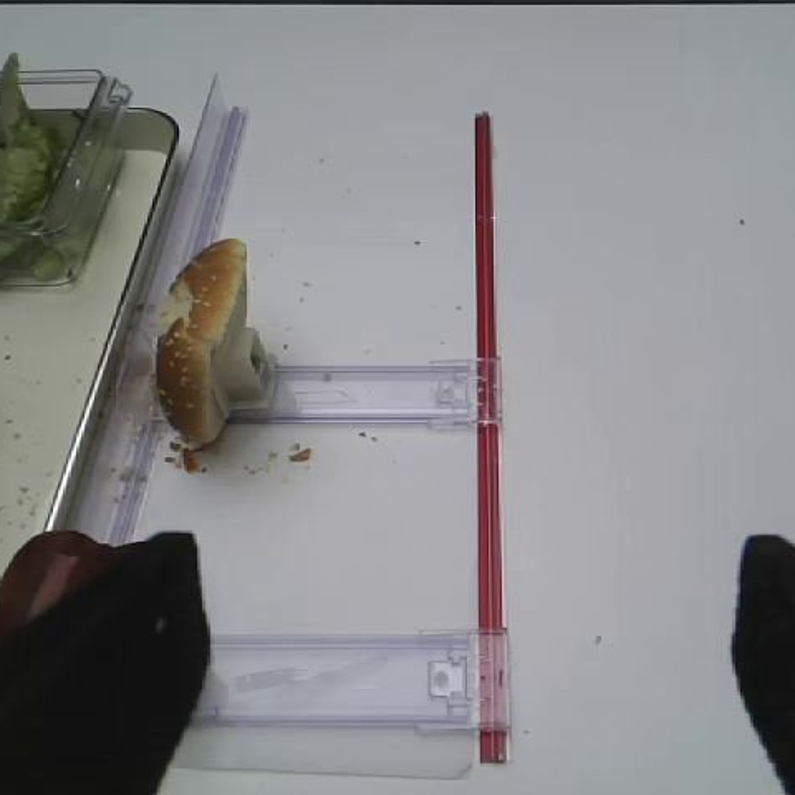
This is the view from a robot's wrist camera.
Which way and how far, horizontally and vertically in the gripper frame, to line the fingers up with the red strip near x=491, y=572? You'd move 1.0 centimetres right and 13.7 centimetres down.
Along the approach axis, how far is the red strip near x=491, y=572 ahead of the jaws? 19.7 centimetres in the pointing direction.
